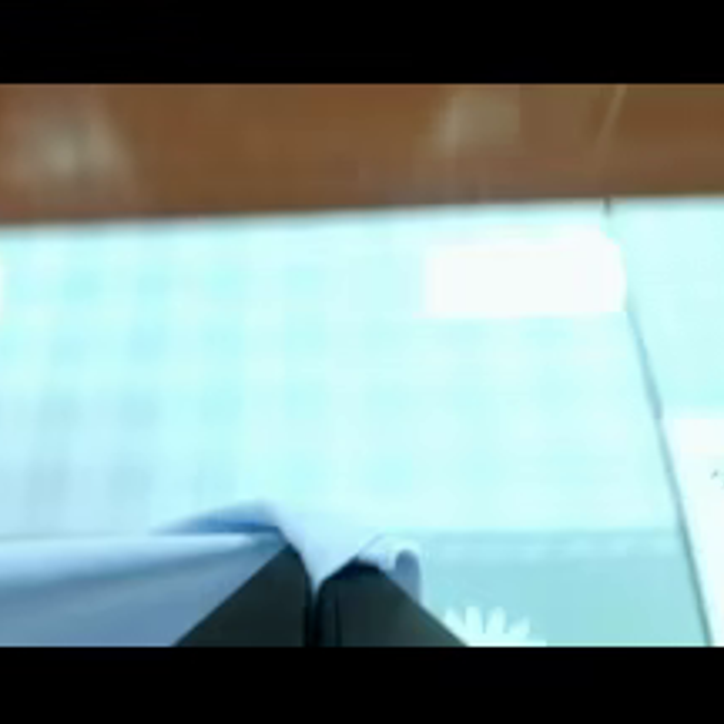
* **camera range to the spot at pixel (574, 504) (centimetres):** 66.3
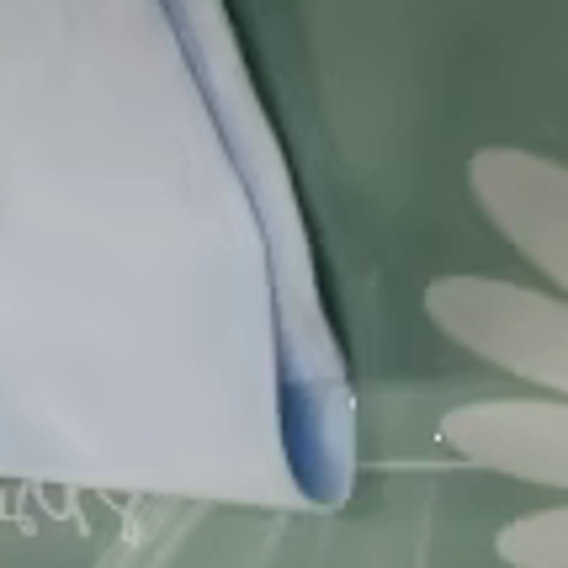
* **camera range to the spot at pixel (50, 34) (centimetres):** 17.0
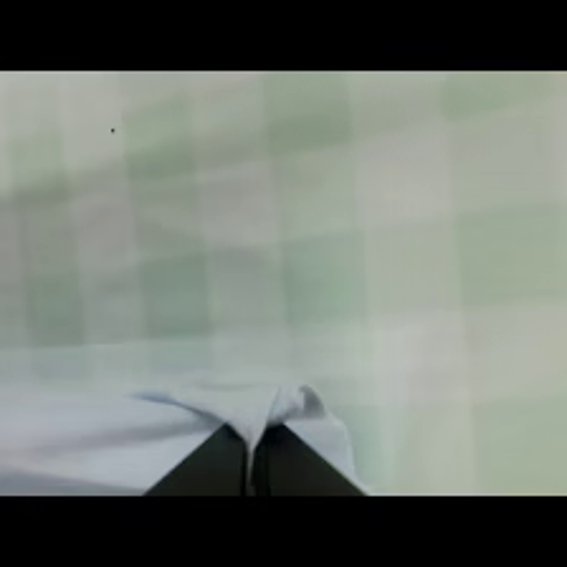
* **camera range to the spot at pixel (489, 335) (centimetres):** 23.8
